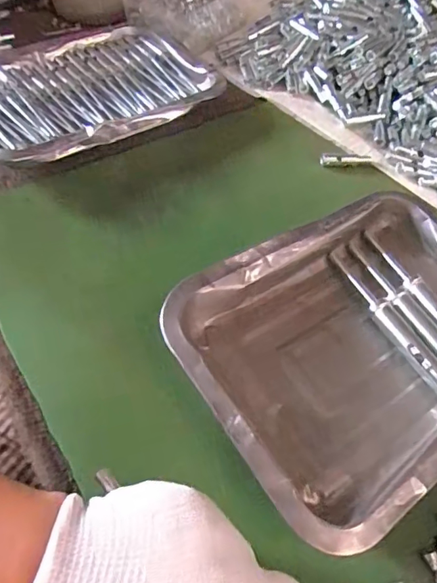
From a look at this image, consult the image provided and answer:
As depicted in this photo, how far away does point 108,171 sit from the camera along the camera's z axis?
441 mm

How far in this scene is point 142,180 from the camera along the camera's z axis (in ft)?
1.428

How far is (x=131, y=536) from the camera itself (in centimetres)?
21.0

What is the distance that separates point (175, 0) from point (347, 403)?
55.2 cm

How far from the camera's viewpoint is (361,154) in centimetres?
46.2

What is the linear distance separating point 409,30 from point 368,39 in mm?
72

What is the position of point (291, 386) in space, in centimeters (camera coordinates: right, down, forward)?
(5.0, 6.2, 32.2)

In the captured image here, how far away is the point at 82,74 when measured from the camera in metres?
0.503

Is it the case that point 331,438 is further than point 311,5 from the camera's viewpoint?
No

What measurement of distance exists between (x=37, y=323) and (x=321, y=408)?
8.13 inches

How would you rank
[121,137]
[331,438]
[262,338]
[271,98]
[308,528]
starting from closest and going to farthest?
[308,528], [331,438], [262,338], [121,137], [271,98]

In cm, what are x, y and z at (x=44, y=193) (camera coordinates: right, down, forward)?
(-15.2, -8.8, 42.4)

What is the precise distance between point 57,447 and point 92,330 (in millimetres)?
82

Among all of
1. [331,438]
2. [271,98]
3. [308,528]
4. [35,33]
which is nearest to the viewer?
[308,528]

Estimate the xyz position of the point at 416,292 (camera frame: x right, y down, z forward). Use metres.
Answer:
(0.154, 0.000, 0.358)

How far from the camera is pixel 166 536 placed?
8.26 inches

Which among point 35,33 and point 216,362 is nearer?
point 216,362

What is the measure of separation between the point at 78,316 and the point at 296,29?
437 mm

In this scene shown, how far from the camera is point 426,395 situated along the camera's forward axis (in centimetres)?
32.7

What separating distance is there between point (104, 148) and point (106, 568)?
13.99 inches

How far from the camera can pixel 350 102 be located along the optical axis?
50.5cm

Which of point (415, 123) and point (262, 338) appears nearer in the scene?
point (262, 338)

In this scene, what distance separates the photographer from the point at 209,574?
0.200 meters
